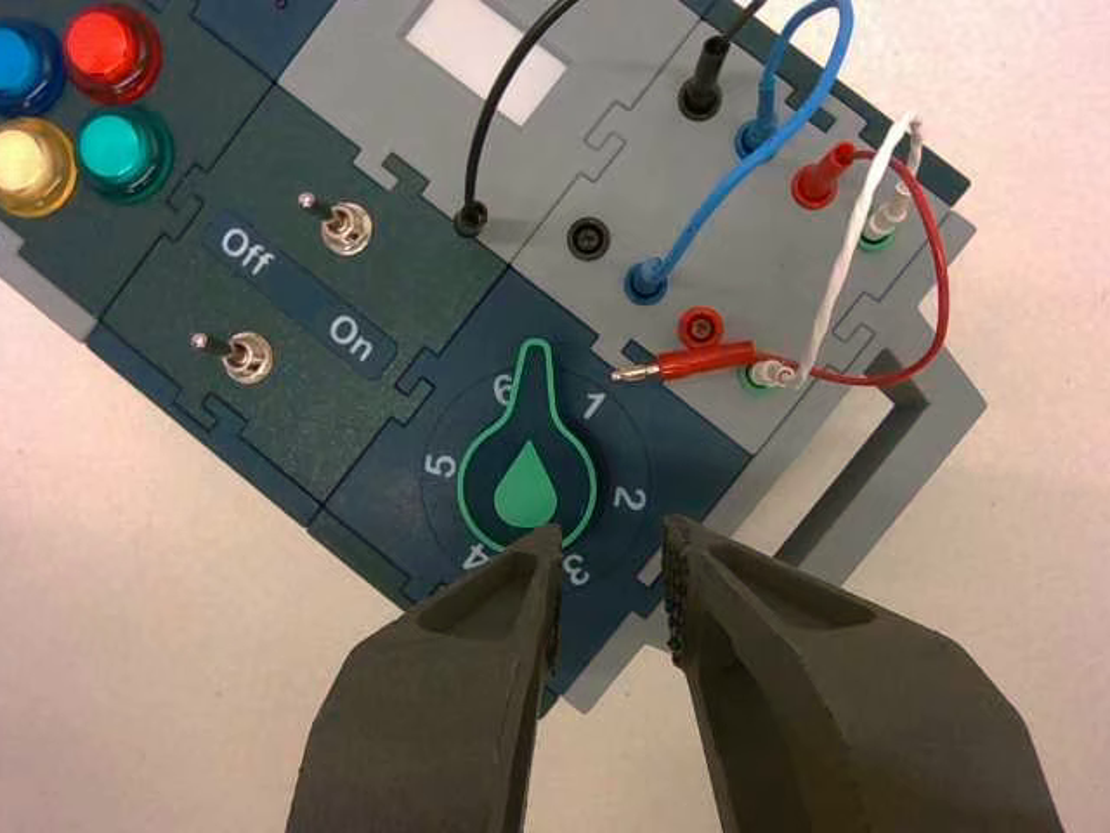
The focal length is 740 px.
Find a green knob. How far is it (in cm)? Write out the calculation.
Position in the image: (529, 471)
Endpoints: (469, 446), (580, 440)
Span in the image = sqrt((580 - 469)^2 + (446 - 440)^2) = 111 px
Actual span: about 3.3 cm
Depth = focal length * actual span / span in the image = 740 * 3.3 / 111 = 22.0 cm
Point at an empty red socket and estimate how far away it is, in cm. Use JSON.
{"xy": [698, 323], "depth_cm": 23.2}
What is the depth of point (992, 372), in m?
0.312
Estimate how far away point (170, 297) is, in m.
0.244
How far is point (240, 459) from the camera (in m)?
0.244
